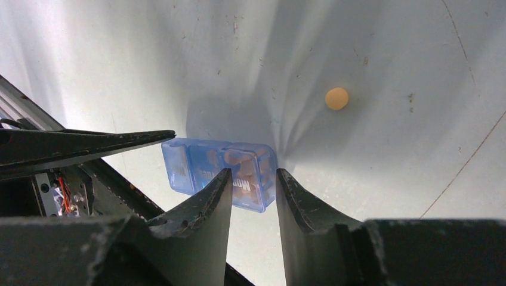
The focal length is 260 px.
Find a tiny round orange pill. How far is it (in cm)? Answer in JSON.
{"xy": [336, 98], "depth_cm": 12.3}
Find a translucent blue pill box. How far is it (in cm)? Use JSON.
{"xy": [196, 157], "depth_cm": 16.9}
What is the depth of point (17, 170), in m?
0.12
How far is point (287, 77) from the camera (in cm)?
13.8
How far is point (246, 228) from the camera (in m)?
0.20
